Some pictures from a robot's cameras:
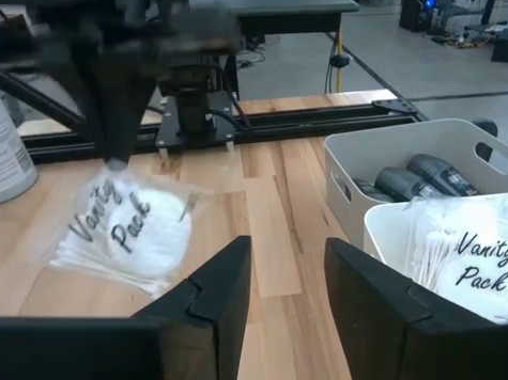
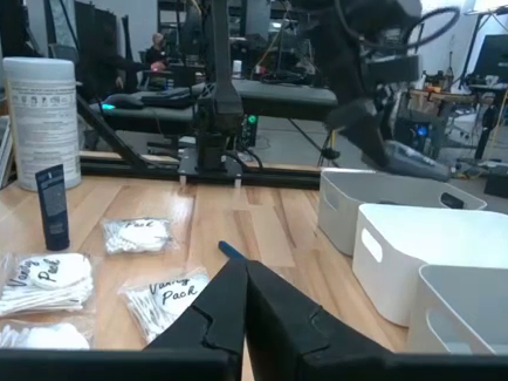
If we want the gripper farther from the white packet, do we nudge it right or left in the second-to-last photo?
left

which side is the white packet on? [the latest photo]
left

